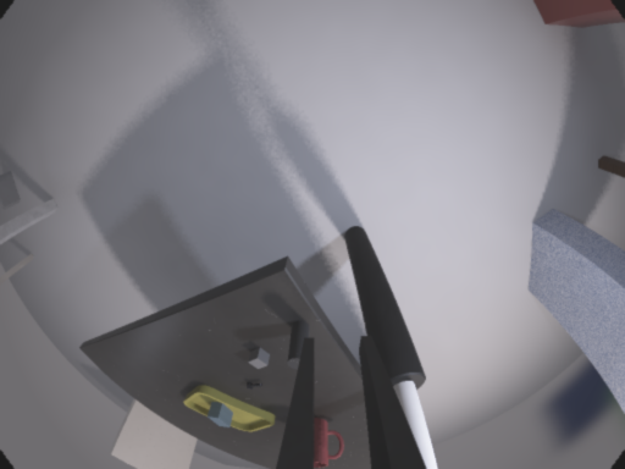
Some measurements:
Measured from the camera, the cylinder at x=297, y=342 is 25.6 centimeters away.
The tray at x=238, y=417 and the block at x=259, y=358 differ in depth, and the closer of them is the block.
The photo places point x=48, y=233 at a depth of 96.1 centimeters.
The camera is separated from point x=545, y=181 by 78.1 centimeters.
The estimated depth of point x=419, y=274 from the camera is 99.9 centimeters.
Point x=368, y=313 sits 49.7 centimeters from the camera.
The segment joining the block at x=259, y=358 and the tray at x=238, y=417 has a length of 32.9 centimeters.
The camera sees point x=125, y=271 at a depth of 104.2 centimeters.
